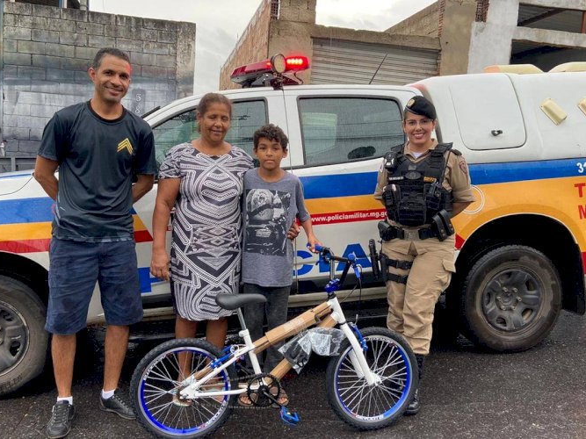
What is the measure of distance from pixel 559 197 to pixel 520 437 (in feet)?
5.64

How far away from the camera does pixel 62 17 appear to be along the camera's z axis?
8.13 meters

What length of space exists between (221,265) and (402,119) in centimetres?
156

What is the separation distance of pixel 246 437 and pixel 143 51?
7315 millimetres

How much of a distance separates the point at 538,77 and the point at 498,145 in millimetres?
670

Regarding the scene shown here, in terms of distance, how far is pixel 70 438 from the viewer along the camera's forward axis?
2.75 m

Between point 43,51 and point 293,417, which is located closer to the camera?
point 293,417

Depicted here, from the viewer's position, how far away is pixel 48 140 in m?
2.57

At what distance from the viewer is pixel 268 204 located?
2.86 meters

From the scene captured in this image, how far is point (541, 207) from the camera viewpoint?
3639 millimetres

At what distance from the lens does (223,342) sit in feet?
10.0

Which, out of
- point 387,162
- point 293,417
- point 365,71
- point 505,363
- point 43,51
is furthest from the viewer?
point 365,71

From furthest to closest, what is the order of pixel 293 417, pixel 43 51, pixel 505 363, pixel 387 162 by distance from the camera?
pixel 43 51
pixel 505 363
pixel 387 162
pixel 293 417

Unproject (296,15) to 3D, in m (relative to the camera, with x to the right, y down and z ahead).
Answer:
(0.07, -4.19, 10.73)

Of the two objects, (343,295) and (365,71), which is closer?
(343,295)

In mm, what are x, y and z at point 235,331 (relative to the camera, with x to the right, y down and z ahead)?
(-425, 821, 3830)

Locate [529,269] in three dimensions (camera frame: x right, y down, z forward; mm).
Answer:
(1694, 356, 3760)

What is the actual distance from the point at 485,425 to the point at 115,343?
2110 mm

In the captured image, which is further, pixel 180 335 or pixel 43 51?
pixel 43 51

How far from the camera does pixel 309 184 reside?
335 cm

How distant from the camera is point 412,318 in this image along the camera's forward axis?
3.11 m

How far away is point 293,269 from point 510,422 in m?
1.50

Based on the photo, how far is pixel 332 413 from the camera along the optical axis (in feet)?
9.96
